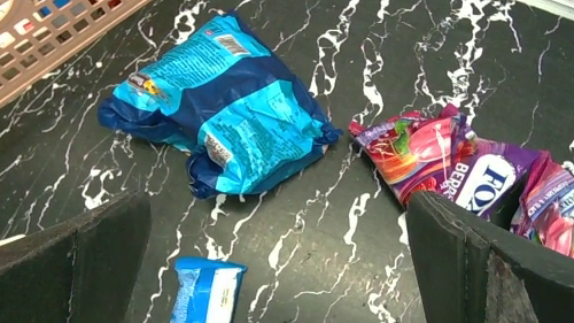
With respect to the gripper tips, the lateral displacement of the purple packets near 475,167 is 16.3 cm right.
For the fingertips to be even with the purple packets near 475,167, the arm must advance 15.7 cm.
